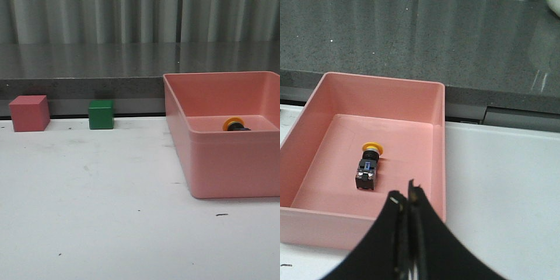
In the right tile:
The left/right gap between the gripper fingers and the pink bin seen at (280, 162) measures 177 mm left.
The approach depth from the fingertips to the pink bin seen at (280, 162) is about 273 mm.
